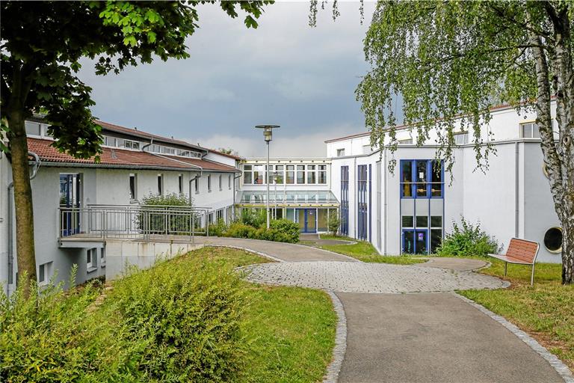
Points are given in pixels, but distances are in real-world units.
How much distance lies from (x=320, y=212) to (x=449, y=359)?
141ft

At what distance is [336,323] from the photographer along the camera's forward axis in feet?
26.7

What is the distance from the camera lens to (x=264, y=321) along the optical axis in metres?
7.83

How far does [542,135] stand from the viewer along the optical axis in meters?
11.4

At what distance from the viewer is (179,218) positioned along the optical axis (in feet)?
57.3

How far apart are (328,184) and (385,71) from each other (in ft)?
139

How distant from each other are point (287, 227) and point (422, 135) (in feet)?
41.1

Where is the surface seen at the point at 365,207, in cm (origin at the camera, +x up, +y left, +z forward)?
(-132, -646, 3972)

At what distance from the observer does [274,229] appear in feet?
72.4

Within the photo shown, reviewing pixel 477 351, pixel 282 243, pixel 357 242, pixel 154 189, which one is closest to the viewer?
pixel 477 351

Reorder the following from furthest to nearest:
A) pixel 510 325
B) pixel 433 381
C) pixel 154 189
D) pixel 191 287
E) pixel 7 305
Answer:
pixel 154 189 > pixel 510 325 > pixel 433 381 > pixel 191 287 > pixel 7 305

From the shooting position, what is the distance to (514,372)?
600 centimetres

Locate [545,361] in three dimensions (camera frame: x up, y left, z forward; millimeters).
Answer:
(-2235, -3405, 6375)

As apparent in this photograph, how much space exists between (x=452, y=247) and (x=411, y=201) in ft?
17.8

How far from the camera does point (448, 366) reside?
6.20 metres

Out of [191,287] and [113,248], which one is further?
[113,248]

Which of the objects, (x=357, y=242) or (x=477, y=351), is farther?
(x=357, y=242)

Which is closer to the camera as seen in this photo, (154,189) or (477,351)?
(477,351)

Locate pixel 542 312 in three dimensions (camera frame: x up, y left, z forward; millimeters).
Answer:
(-2153, -4552, 8648)

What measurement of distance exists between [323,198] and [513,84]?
36.0 metres

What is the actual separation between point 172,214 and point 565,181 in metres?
12.1

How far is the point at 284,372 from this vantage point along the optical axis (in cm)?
582

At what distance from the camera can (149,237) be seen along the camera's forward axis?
1630cm
